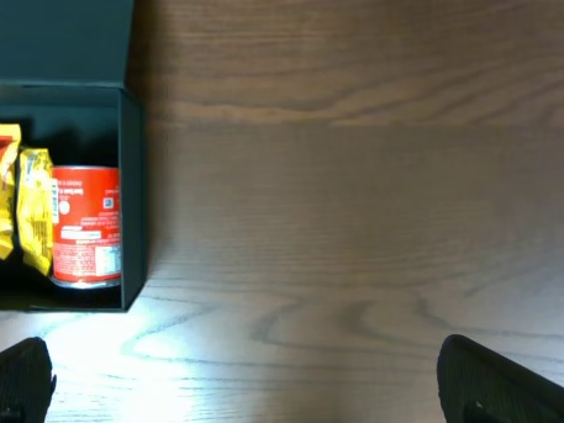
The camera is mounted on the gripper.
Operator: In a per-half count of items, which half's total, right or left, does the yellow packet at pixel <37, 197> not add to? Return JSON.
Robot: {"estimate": "right"}
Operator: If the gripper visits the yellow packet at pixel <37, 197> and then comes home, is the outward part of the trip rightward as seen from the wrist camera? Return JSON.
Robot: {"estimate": "no"}
